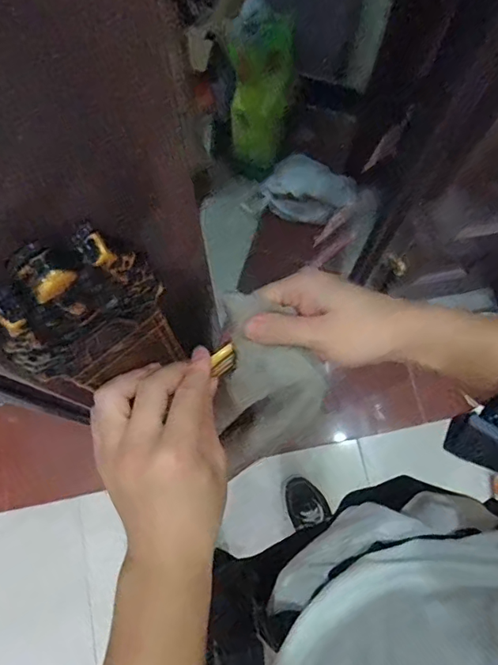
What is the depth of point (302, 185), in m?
1.437
